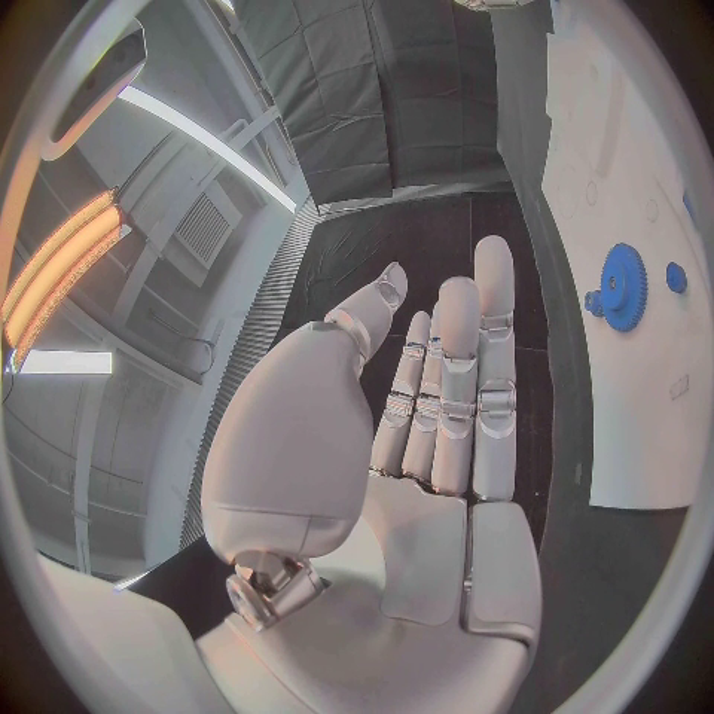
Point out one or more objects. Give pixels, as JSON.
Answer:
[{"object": "gear", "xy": [622, 284]}]

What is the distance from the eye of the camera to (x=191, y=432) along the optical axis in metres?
1.143

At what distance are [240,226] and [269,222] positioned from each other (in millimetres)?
336

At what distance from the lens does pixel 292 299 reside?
118.5 cm

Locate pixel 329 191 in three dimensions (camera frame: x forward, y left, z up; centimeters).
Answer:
(122.2, 22.2, 93.7)

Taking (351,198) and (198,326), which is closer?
(351,198)

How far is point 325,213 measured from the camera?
1.454m

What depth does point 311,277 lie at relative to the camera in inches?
46.84

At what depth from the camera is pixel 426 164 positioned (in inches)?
40.18

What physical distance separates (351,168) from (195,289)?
1610 mm

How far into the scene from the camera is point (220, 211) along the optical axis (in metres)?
1.535

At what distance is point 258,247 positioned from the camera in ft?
5.738

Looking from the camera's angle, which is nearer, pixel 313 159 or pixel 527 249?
pixel 527 249

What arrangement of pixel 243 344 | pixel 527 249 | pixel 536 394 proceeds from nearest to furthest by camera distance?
1. pixel 536 394
2. pixel 527 249
3. pixel 243 344

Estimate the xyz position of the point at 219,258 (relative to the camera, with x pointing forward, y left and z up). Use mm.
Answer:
(1623, 1406, 798)

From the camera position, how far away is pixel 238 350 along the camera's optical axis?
1.244 meters

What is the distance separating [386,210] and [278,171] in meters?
2.096

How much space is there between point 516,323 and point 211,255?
7.636 ft
